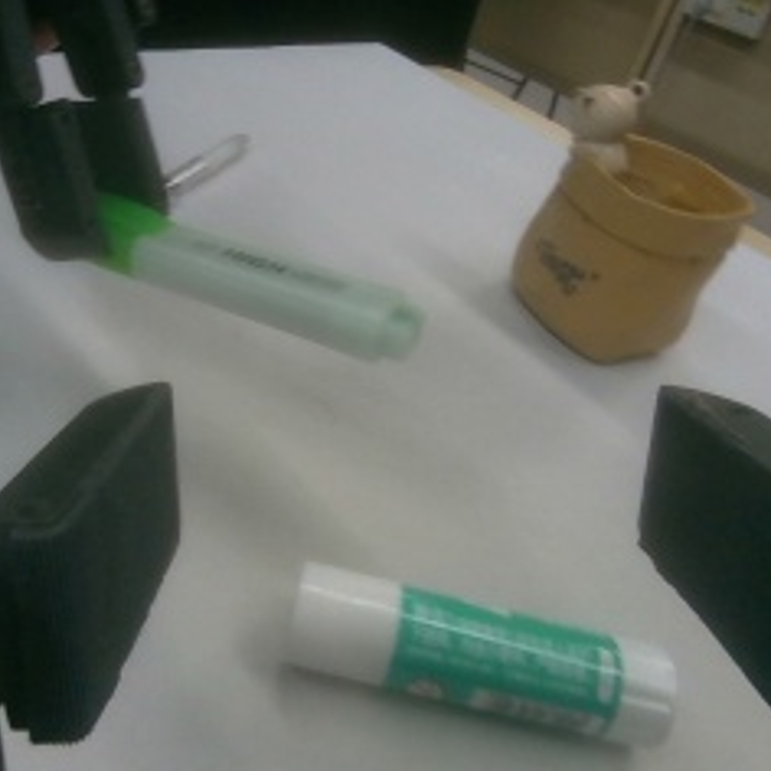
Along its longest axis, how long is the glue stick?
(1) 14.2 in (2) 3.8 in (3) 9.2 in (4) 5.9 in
2
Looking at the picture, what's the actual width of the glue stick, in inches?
1.0 in
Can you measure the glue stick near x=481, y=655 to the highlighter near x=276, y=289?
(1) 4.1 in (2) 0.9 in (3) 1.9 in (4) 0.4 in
1
